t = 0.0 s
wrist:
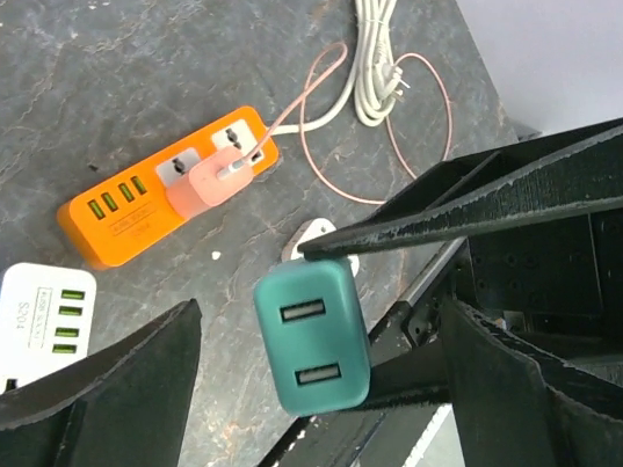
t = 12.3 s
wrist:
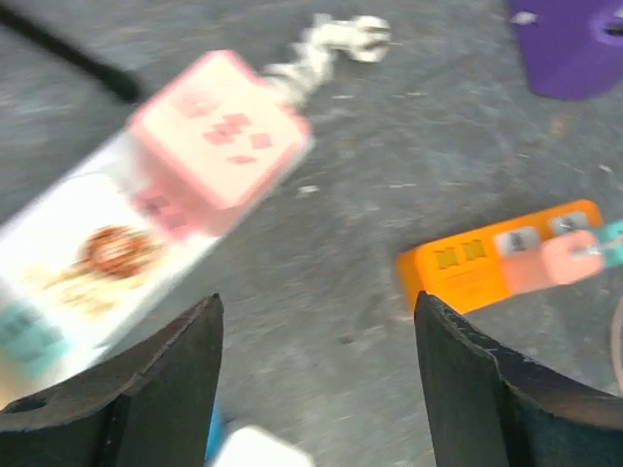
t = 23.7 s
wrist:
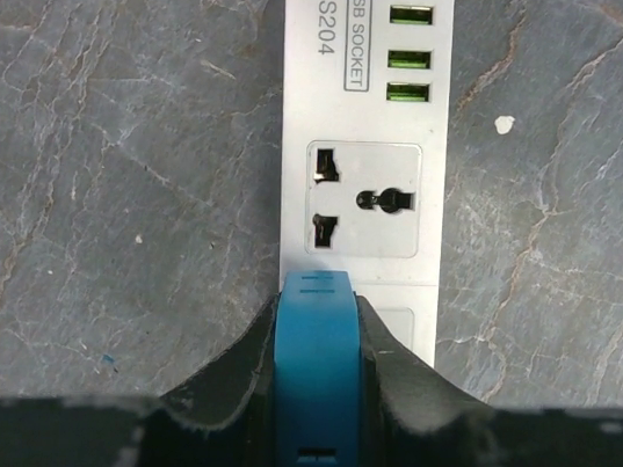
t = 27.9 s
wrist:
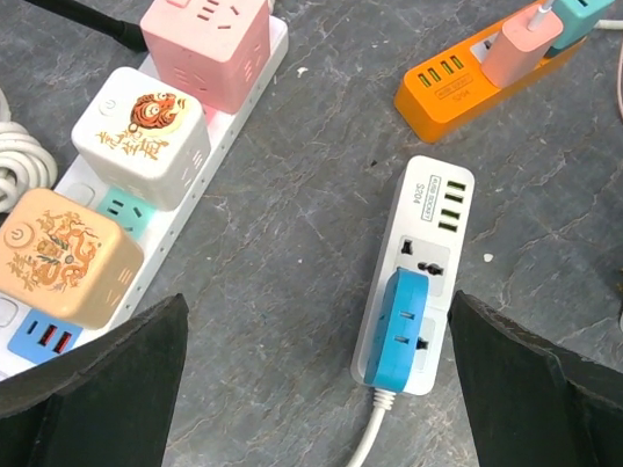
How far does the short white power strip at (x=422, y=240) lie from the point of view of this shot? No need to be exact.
0.33 meters
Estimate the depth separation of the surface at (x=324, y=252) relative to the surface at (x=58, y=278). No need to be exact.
0.10 meters
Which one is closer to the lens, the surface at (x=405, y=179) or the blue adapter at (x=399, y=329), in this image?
the blue adapter at (x=399, y=329)
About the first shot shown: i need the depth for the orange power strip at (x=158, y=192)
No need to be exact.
0.33 meters
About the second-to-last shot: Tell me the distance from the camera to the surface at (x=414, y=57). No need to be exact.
0.15 meters
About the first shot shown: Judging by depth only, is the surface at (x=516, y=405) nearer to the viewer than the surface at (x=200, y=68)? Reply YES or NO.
YES
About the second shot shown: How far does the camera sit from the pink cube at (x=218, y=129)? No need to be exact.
0.23 meters
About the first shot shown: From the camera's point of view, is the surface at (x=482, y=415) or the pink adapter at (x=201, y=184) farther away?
the pink adapter at (x=201, y=184)
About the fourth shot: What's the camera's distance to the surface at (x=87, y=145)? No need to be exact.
0.27 meters
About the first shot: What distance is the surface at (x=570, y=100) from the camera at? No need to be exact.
0.66 meters
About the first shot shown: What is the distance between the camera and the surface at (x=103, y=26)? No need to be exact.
0.36 meters
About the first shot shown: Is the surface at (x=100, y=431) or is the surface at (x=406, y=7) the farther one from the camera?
the surface at (x=406, y=7)
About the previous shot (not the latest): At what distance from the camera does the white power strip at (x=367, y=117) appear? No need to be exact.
0.15 meters
